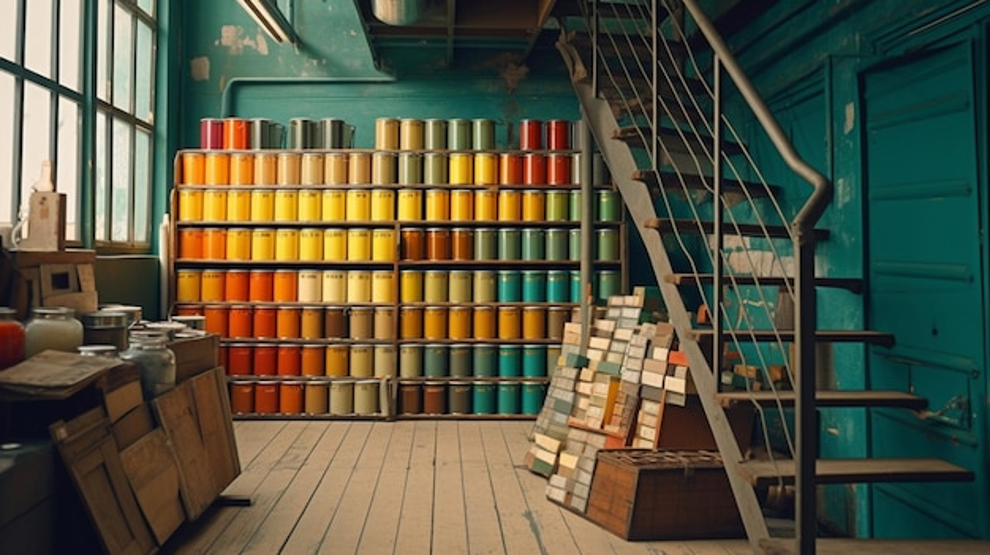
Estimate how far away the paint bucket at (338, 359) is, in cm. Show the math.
Edge pixels: (337, 344), (337, 377)
Physical size ≈ 27.8 cm
Size in the image = 377 − 344 = 33 px
Focal length ≈ 780 px
Depth = focal length × physical size / size in the image = 780 × 27.8 / 33 = 657.1 cm
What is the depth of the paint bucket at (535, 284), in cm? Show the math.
Edge pixels: (534, 270), (534, 302)
Physical size ≈ 27.1 cm
Size in the image = 302 − 270 = 32 px
Depth = focal length × physical size / size in the image = 780 × 27.1 / 32 = 660.6 cm
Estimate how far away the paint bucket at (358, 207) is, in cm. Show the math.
Edge pixels: (358, 189), (358, 221)
Physical size ≈ 27.3 cm
Size in the image = 221 − 189 = 32 px
Depth = focal length × physical size / size in the image = 780 × 27.3 / 32 = 665.4 cm
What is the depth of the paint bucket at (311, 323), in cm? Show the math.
Edge pixels: (311, 307), (311, 339)
Physical size ≈ 27.3 cm
Size in the image = 339 − 307 = 32 px
Depth = focal length × physical size / size in the image = 780 × 27.3 / 32 = 665.4 cm
